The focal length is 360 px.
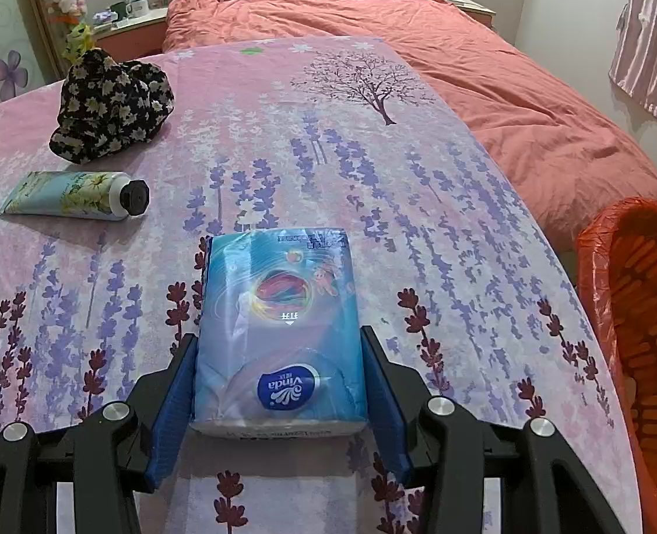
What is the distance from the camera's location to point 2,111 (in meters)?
0.25

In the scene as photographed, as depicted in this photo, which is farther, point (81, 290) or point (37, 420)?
point (81, 290)

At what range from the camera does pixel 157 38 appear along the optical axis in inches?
55.12

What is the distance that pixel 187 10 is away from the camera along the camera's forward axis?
120.7 centimetres

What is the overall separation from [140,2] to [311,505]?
220.2 centimetres

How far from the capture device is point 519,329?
14.0 cm

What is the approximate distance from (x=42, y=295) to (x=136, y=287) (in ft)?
0.17

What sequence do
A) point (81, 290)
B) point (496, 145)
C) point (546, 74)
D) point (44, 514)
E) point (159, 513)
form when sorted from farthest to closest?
point (546, 74)
point (496, 145)
point (81, 290)
point (159, 513)
point (44, 514)

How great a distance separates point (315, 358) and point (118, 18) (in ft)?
7.02

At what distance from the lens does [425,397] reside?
83mm

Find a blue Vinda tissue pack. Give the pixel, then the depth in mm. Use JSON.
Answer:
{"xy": [280, 316], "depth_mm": 111}

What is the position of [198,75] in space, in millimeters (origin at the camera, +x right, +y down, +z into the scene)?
(-107, -164, 261)

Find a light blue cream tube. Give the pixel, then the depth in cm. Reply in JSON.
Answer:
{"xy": [76, 196], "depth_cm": 14.4}

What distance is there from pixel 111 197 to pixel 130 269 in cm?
3.6

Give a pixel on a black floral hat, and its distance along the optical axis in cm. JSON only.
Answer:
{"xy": [111, 112], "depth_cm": 16.3}

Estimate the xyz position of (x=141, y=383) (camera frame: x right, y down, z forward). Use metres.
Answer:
(-0.048, 0.032, 0.083)

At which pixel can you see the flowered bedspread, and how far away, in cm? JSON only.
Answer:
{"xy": [397, 199], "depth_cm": 18.0}

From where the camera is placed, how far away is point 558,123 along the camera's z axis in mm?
795

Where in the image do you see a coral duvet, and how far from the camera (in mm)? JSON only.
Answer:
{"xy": [484, 65], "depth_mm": 980}

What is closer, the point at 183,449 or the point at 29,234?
the point at 183,449

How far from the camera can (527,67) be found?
104.3cm

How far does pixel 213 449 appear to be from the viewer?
10.5 centimetres
